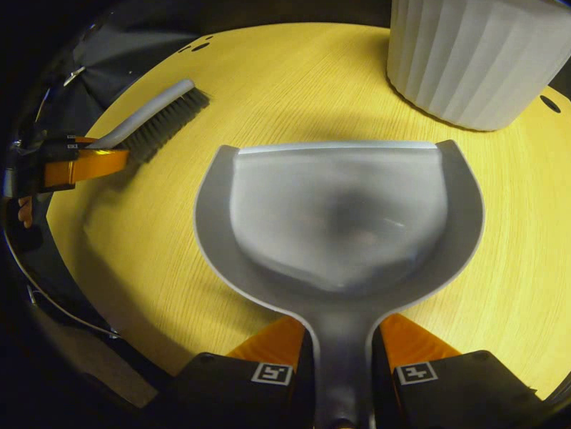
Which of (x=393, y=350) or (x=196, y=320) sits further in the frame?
(x=196, y=320)

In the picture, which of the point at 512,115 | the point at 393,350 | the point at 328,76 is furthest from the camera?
the point at 328,76

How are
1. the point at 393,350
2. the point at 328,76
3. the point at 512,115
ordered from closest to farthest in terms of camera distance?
the point at 393,350 → the point at 512,115 → the point at 328,76

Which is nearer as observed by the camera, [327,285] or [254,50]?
[327,285]

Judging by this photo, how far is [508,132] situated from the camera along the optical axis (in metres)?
0.150

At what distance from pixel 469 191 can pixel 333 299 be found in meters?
0.124

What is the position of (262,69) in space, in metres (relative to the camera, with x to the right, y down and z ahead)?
(-0.048, -0.233, 0.268)

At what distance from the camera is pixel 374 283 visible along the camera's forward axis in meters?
0.138

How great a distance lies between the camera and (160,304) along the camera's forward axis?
0.185 m

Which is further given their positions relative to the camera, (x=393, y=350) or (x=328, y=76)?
(x=328, y=76)

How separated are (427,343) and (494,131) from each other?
0.254m

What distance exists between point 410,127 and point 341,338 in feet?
0.690

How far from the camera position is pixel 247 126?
0.226 meters

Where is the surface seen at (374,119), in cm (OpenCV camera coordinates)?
(8.3, -10.6, 19.3)

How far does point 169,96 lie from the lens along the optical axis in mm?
210

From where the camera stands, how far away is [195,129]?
0.247m

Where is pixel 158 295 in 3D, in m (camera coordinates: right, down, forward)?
(-0.131, 0.088, 0.188)

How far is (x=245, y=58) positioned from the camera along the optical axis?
0.296 m

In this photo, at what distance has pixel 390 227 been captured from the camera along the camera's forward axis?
0.483 feet

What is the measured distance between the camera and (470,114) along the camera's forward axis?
142 millimetres

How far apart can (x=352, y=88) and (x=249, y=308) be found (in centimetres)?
26.8

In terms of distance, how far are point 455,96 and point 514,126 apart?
4.87 inches
